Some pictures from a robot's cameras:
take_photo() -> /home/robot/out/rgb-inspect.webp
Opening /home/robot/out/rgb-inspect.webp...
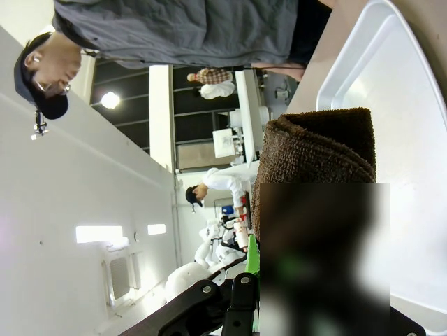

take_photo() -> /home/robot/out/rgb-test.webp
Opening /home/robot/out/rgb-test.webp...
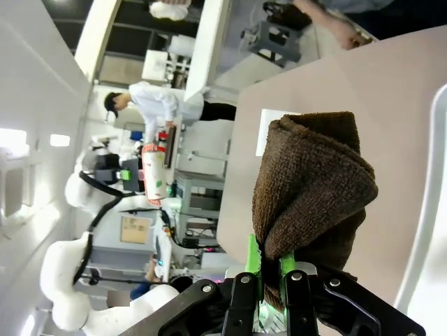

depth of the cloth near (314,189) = 0.1 metres
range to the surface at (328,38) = 1.6 metres
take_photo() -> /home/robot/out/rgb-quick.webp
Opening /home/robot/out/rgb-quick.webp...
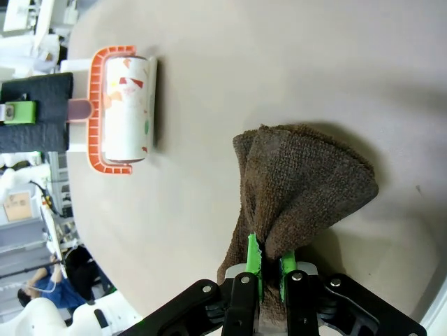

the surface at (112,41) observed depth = 0.3 metres
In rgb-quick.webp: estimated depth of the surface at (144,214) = 0.3 metres
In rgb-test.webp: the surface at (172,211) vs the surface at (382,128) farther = the surface at (172,211)
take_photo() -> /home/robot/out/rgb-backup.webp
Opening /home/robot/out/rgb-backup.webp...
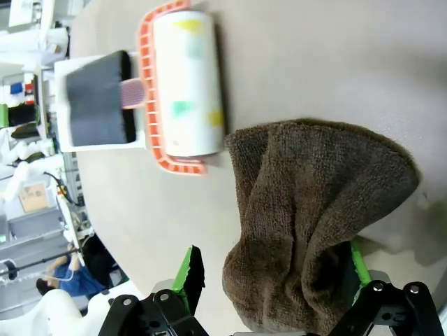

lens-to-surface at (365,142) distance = 0.1 metres
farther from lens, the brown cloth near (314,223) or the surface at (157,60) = the surface at (157,60)
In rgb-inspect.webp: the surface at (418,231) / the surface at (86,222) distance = 2.6 metres
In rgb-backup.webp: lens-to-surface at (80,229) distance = 1.9 metres
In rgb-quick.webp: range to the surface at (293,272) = 0.1 metres
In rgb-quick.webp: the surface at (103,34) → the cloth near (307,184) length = 0.4 metres
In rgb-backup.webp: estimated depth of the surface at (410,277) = 0.1 metres
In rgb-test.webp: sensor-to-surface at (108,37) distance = 4.6 metres
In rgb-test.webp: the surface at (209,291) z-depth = 0.1 metres
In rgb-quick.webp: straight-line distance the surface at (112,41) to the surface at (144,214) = 0.3 metres
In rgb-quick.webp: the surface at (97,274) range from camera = 2.1 metres
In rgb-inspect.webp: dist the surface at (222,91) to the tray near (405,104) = 5.3 metres
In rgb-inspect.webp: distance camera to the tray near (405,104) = 0.2 metres
